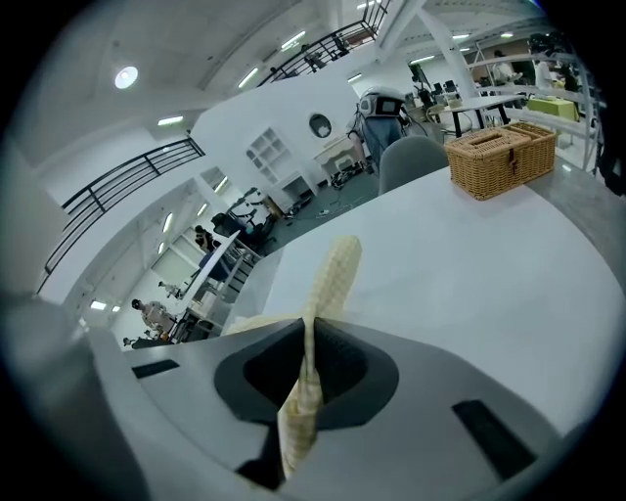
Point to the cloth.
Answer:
[328,285]

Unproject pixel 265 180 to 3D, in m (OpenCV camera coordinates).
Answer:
(-1.261, -1.766, 3.633)

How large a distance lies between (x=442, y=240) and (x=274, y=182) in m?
4.02

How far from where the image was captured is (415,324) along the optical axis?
171 millimetres

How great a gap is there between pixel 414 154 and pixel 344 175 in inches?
102.45

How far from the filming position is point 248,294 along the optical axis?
1.659 ft

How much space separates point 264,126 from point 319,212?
2525 millimetres

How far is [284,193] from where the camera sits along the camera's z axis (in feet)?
11.19

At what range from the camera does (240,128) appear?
109.81 inches

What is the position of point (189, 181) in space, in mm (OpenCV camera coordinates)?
(-3112, -1646, 2887)

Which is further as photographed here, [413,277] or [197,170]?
[197,170]

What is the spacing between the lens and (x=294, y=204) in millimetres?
3453

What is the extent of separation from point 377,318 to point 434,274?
0.12 metres

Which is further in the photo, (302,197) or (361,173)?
(302,197)

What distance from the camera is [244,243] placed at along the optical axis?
8.937 ft

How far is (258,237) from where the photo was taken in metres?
2.84

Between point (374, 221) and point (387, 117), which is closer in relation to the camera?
point (374, 221)

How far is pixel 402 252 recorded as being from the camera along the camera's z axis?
0.26m
